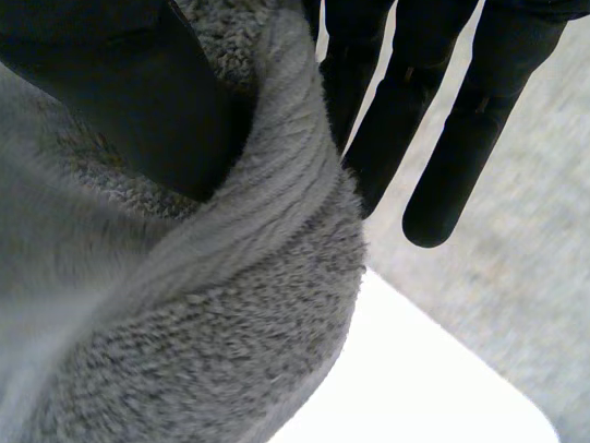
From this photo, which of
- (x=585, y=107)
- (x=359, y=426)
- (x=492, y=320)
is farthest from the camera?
(x=492, y=320)

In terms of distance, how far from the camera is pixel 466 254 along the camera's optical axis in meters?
0.67

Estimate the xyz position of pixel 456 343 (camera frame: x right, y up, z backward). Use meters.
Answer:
(0.265, -0.200, -0.697)

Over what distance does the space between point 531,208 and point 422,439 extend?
366 mm

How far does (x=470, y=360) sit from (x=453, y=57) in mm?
464

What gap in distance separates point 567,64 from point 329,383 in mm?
514

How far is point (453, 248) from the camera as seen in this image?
2.228 feet

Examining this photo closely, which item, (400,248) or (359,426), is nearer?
(359,426)

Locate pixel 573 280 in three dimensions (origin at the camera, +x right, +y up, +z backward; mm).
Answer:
(404, -86, -615)

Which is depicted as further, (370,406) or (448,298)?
(448,298)

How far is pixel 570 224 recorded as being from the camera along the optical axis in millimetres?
602

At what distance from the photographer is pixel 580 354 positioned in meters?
0.63

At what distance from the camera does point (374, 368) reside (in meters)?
0.51

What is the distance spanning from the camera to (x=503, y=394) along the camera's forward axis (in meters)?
0.65

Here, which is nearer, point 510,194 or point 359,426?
point 359,426

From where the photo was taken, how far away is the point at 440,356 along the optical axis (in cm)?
62.8

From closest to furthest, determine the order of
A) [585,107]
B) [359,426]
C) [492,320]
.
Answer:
[359,426] → [585,107] → [492,320]

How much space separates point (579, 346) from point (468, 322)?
0.16 m

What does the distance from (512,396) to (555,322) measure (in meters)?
0.13

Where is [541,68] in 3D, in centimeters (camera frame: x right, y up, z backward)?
(33.5, 20.8, -58.2)

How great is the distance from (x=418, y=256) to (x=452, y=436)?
291 millimetres

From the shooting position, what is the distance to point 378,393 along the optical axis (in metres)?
0.48

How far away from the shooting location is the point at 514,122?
60.9 centimetres
